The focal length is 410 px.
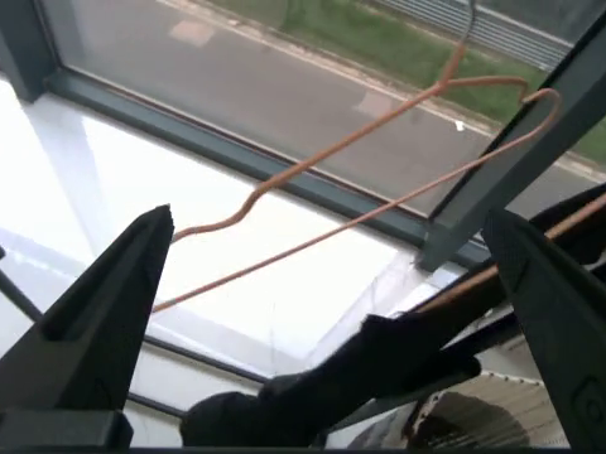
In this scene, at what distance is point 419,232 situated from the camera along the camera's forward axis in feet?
4.287

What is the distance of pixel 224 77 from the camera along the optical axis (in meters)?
1.114

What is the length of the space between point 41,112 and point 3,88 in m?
0.140

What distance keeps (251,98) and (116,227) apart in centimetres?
52.6

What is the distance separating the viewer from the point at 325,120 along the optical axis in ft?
3.682

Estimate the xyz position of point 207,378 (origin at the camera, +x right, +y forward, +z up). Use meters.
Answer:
(-0.244, 1.036, -0.389)

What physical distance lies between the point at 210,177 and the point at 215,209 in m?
0.112

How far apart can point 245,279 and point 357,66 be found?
2.092 feet

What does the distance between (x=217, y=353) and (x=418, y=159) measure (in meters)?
0.756

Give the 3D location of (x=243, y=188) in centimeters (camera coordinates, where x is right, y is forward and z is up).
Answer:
(-18.9, 128.2, 12.2)

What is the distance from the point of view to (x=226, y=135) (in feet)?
4.166

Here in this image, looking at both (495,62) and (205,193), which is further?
(205,193)

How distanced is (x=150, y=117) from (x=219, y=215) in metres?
0.367

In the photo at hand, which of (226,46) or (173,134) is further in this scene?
(173,134)

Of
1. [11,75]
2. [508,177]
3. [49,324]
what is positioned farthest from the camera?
[11,75]

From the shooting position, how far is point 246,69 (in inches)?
42.08

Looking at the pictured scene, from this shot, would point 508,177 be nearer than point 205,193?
Yes

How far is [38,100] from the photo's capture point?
122.8 centimetres

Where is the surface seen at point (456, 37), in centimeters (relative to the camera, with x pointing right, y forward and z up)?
(31.6, 84.0, 39.2)

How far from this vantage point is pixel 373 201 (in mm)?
1304

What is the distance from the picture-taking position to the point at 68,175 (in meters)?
1.157

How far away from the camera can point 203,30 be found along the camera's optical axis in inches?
39.64

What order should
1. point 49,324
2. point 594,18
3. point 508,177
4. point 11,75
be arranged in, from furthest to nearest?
1. point 11,75
2. point 508,177
3. point 594,18
4. point 49,324
